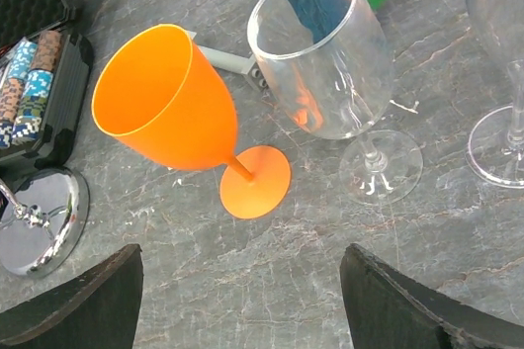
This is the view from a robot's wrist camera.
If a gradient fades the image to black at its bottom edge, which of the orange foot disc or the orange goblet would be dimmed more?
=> the orange foot disc
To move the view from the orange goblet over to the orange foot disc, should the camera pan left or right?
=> right
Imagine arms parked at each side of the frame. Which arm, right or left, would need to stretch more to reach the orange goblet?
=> right
